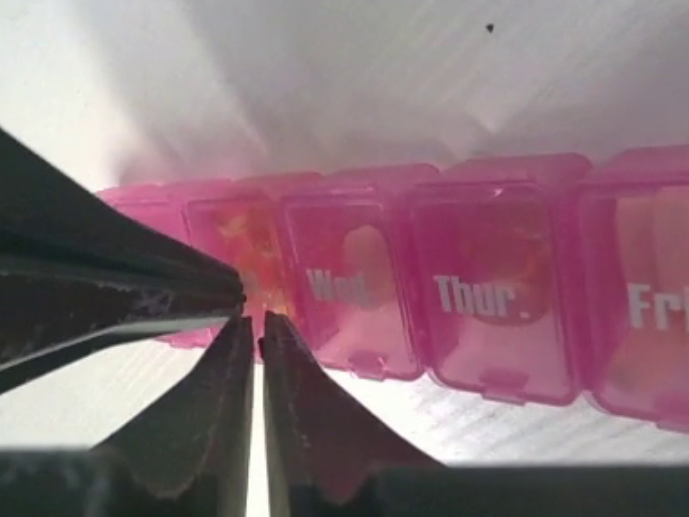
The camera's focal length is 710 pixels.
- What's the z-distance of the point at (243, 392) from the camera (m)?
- 0.096 meters.
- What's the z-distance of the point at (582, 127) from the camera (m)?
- 0.133 meters.
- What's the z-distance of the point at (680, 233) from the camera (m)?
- 0.105 meters.
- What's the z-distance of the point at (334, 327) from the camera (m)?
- 0.144 meters.
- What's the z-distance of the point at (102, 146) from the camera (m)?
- 0.208 meters.
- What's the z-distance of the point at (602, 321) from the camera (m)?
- 0.114 meters.
